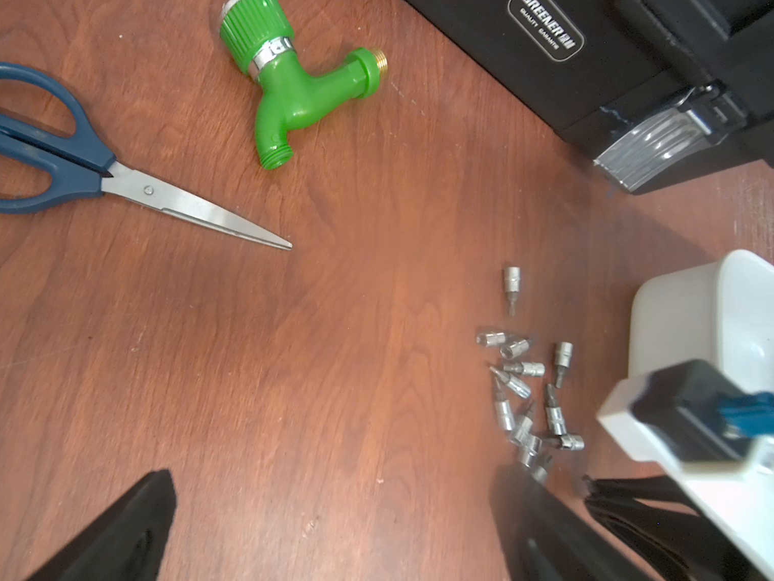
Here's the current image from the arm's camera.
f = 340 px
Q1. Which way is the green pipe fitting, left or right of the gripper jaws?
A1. left

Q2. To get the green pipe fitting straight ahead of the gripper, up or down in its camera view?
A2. up

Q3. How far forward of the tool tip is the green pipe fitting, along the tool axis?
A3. ~15.9 cm

